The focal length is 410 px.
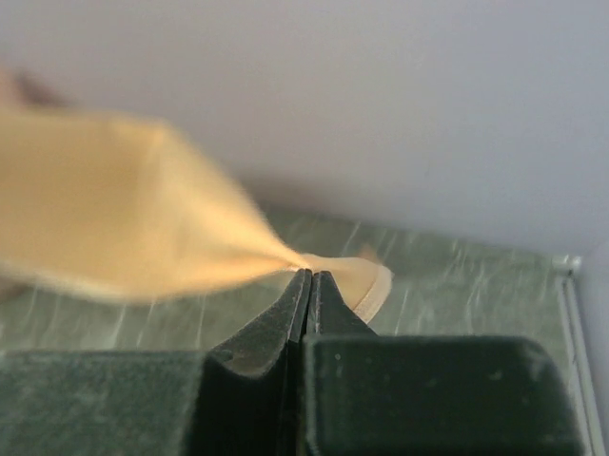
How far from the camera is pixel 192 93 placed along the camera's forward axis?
526 millimetres

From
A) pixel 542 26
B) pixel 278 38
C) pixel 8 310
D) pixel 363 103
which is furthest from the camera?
pixel 8 310

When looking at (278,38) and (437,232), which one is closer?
(278,38)

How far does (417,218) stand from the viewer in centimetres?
65.6

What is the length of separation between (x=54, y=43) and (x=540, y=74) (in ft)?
1.797

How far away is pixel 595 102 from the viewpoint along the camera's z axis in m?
0.420

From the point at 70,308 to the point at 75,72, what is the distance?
1.026ft

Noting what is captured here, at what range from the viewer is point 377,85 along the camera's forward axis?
460 mm

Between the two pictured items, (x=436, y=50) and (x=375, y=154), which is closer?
(x=436, y=50)

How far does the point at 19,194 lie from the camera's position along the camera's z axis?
0.272m

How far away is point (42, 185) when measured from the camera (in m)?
0.276

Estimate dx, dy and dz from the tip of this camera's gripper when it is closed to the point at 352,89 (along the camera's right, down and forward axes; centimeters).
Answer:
(5.2, -17.8, 32.3)

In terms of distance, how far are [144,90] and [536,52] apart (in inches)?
17.95

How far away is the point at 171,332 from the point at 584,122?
576mm

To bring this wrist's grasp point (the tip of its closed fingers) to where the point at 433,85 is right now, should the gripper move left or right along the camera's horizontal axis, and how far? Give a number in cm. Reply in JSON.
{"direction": "right", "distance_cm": 13.9}

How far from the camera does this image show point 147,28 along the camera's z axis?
0.457m

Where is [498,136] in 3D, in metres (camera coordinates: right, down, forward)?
(0.236, -0.112, 0.486)

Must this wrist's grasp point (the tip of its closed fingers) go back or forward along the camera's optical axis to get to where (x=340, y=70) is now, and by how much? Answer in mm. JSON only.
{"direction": "forward", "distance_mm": 305}

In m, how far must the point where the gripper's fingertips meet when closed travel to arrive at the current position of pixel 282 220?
0.528

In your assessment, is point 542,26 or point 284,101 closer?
point 542,26

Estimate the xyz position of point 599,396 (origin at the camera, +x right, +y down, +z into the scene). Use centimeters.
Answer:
(42.3, 24.3, 56.3)

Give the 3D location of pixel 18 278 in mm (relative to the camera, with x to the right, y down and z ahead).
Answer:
(-381, 68, 572)

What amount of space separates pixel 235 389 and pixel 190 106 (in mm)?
551

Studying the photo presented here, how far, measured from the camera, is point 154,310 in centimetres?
58.8

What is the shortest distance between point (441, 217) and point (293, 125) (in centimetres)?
27.5

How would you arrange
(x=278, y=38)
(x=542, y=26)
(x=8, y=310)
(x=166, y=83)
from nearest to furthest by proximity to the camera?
(x=542, y=26) → (x=278, y=38) → (x=166, y=83) → (x=8, y=310)

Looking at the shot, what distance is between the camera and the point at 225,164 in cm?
63.0
